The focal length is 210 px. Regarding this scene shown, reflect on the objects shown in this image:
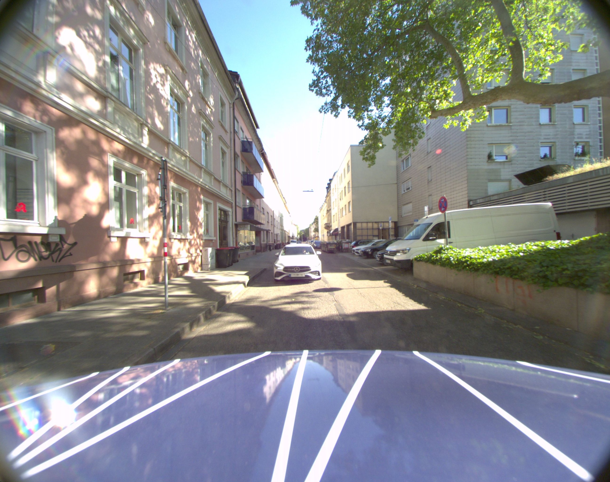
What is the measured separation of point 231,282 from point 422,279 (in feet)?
23.0

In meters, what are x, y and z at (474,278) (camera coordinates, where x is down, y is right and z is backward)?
(0.85, 4.10, -5.22)

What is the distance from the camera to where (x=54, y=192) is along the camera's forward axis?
4.30 meters

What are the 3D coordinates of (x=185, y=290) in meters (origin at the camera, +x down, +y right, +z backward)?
(1.48, -3.76, -6.67)

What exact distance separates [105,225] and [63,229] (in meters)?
0.97

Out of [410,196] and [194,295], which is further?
[410,196]

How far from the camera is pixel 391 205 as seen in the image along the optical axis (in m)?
28.1

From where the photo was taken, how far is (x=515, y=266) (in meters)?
4.73

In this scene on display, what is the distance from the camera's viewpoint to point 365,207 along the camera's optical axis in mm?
28105

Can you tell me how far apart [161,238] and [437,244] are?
10.4 meters

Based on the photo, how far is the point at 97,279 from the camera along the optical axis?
16.7 ft

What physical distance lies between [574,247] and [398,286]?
4.40 m

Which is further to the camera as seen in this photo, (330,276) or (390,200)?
(390,200)

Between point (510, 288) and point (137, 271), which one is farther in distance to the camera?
point (137, 271)

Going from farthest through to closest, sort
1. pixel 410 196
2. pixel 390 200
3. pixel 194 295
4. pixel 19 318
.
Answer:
1. pixel 390 200
2. pixel 410 196
3. pixel 194 295
4. pixel 19 318

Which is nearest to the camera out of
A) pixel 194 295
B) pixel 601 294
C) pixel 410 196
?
pixel 601 294

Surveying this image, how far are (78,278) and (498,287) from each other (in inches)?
358

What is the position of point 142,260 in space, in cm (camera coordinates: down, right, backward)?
(53, -503, -658)

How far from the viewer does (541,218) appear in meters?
8.70

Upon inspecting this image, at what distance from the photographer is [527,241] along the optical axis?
861cm

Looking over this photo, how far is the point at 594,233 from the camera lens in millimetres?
9994

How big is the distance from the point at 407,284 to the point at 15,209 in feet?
33.5

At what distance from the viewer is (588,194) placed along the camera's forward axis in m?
9.47
